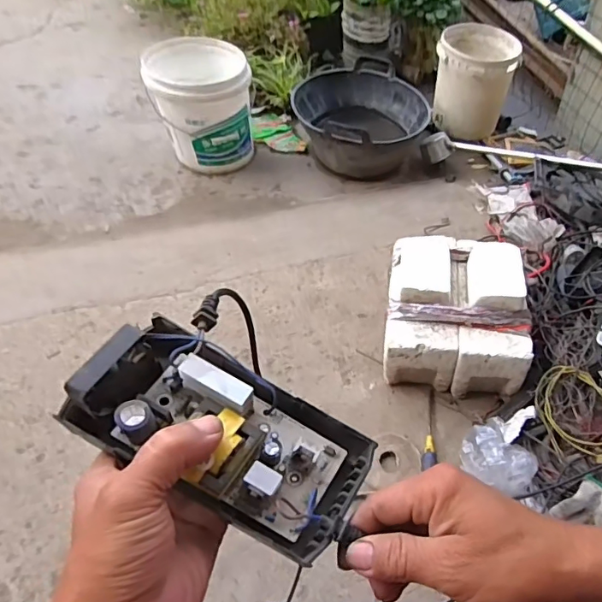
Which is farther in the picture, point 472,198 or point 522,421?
point 472,198

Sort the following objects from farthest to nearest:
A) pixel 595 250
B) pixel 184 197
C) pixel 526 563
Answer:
pixel 184 197 > pixel 595 250 > pixel 526 563

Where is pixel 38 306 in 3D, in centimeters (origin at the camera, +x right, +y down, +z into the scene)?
(-48.4, 2.6, 107.7)

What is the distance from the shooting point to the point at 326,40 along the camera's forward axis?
5.769ft

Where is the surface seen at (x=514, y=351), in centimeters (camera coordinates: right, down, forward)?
(35.8, 8.3, 76.1)

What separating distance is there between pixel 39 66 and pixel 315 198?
985 mm

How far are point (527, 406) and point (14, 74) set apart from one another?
1.733m

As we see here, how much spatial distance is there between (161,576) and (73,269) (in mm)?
1024

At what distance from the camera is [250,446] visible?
0.938ft

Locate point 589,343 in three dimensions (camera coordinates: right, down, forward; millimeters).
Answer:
(508, 73, 780)

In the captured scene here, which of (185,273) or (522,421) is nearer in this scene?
(522,421)

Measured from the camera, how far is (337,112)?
4.800ft

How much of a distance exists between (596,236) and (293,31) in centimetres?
112.2

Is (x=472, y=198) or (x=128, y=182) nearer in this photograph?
(x=472, y=198)

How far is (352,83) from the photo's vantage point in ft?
4.937

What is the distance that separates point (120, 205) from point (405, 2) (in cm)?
101.4

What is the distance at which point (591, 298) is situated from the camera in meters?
0.855

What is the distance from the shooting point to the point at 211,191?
1406 millimetres

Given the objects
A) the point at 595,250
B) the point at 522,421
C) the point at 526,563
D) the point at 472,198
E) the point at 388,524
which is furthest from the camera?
the point at 472,198

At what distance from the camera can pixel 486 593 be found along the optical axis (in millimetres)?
217

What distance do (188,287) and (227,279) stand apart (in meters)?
0.081

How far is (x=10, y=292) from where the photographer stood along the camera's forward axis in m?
1.118

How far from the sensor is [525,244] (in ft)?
3.517
